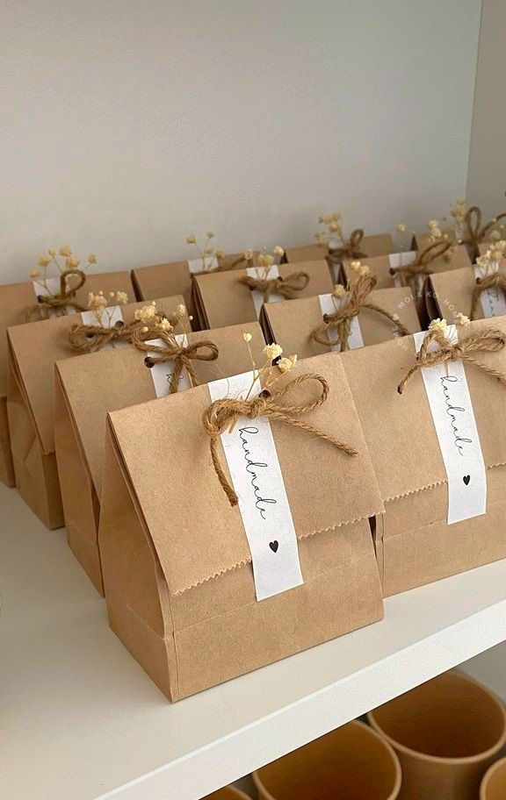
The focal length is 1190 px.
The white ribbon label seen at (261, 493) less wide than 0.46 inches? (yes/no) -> No
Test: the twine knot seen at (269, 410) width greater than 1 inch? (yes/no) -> Yes
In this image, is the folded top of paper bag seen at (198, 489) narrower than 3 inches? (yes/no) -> No
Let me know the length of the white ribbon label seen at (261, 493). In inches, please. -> 4.3 inches
